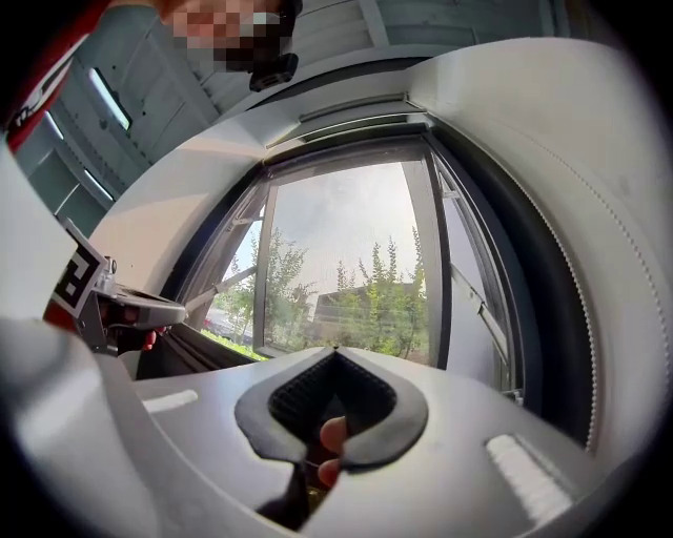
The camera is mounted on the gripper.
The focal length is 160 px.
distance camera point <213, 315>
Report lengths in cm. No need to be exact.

45

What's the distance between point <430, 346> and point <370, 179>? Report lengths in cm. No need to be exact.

61

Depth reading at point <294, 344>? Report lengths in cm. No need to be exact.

56

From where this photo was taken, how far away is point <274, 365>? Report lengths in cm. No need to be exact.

8

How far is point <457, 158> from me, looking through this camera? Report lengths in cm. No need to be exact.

27

